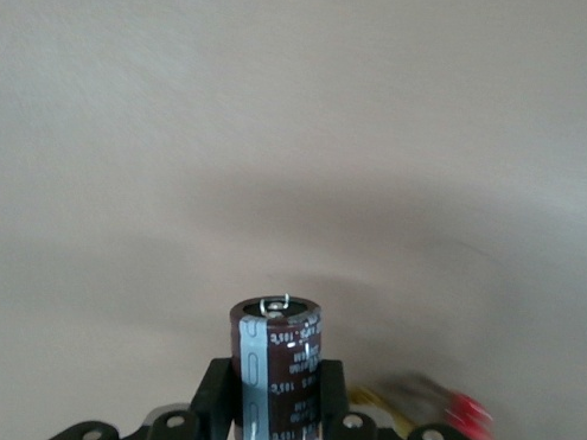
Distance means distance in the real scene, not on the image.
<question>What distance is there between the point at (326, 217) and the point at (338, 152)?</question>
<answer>about 1.3 in</answer>
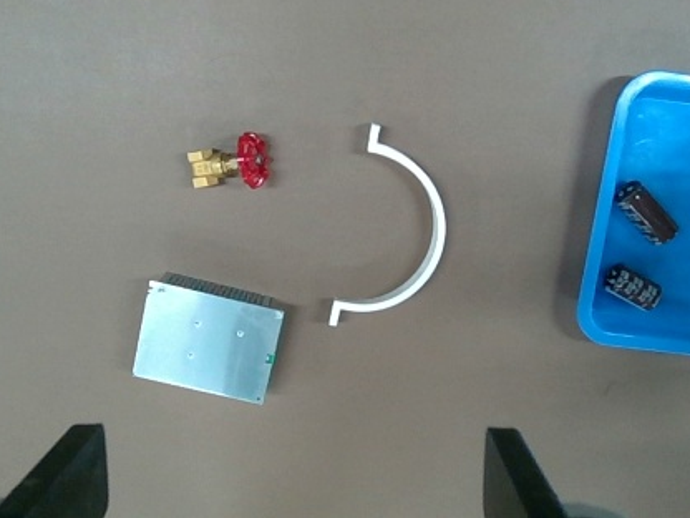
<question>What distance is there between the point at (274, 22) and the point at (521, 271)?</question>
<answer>about 13.4 in</answer>
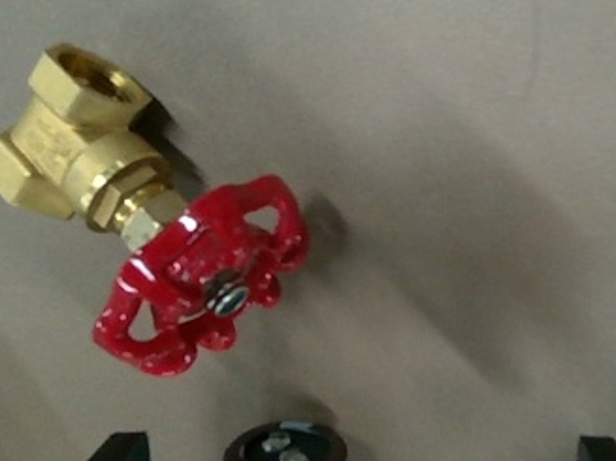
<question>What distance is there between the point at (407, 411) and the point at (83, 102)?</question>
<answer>about 4.2 in</answer>
